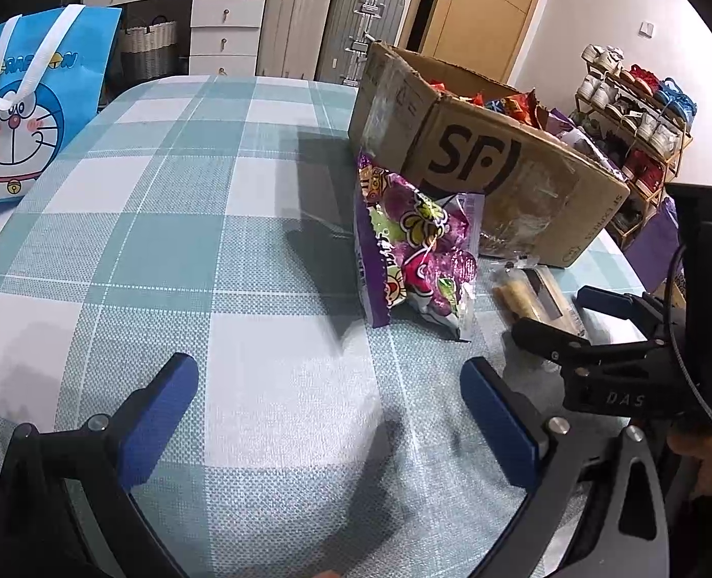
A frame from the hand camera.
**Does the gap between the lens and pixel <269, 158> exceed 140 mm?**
yes

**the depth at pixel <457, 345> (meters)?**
approx. 0.21 m

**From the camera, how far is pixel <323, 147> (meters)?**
approx. 0.34 m

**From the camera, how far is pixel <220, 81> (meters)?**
approx. 0.42 m

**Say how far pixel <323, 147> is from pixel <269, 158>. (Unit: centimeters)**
approx. 7 cm

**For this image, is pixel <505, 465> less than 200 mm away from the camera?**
yes

